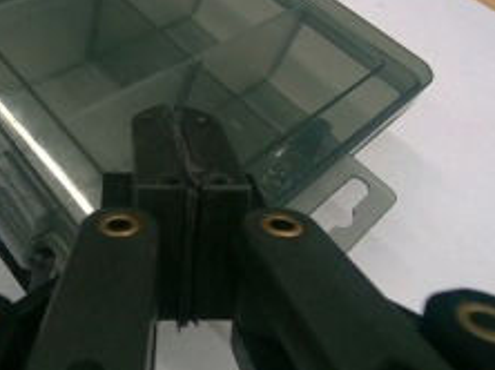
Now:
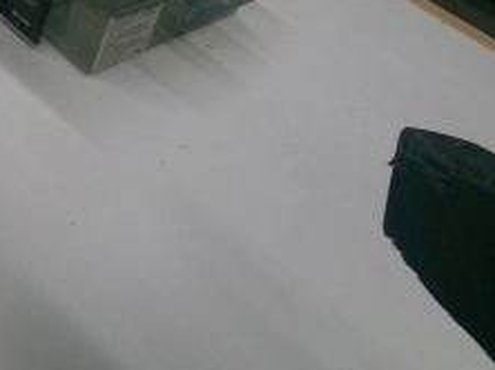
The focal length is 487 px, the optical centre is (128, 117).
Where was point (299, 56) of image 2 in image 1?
[450, 235]
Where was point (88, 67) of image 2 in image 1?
hidden
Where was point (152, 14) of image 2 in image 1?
hidden
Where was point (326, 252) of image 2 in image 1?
out of view
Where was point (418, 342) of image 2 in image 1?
out of view
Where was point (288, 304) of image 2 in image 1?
out of view
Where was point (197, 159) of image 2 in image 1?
out of view
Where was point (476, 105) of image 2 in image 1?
out of view
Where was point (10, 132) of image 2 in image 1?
out of view
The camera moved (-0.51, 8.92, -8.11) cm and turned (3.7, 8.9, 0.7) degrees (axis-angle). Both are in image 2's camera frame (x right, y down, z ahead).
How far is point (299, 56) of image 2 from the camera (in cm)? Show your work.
In image 1: (450, 235)
Lens distortion: small
With the camera's turn undone = (450, 235) rotated by (-3.7, -8.9, -0.7) degrees = (356, 254)
Shift in y = 254 - 56 = 198 px
Pixels from centre = 254 - 117 = 137 px
Depth = (focal length * move down - pixels from centre * move ahead) / shift = (487 * 8.92 - 137 * (-8.11)) / 198 = (4344.04 - (-1111.07)) / 198 = 5455.11 / 198 = 27.6 cm
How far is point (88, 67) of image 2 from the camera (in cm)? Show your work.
In image 1: hidden, so can't triangulate
Estimated depth ~ 20.3 cm
